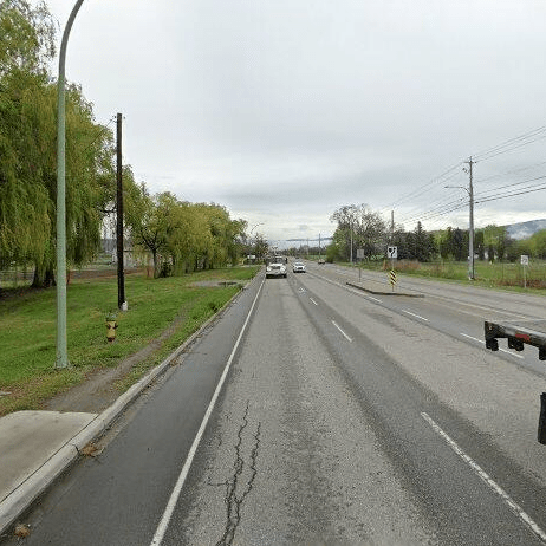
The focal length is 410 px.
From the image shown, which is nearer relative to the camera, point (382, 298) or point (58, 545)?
point (58, 545)

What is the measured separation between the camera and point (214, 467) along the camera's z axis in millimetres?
4766

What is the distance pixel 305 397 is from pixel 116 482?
3.44 m

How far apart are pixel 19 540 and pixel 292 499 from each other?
240cm

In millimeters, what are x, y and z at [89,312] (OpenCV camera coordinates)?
(-8206, 1750, 18406)

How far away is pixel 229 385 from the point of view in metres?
7.85

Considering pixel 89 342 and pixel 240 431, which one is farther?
pixel 89 342

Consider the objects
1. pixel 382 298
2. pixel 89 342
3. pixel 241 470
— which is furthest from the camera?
pixel 382 298

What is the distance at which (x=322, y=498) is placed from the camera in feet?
13.5

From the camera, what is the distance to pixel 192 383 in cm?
807

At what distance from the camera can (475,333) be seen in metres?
12.5

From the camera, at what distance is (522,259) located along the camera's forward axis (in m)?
26.3

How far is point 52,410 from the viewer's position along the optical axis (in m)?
6.30

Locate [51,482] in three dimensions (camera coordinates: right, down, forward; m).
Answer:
(-2.35, 2.22, 4.43)

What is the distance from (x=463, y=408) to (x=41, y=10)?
21467 millimetres

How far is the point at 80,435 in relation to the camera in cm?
537

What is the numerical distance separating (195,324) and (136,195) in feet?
72.8

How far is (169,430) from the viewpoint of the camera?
5.84 m

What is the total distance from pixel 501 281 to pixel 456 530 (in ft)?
110

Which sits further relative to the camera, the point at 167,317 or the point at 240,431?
the point at 167,317

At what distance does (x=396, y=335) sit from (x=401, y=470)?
8.17 metres

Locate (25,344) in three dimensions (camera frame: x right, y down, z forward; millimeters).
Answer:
(-7272, 2088, 12125)

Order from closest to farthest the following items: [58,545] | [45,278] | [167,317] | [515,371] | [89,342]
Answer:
[58,545] < [515,371] < [89,342] < [167,317] < [45,278]
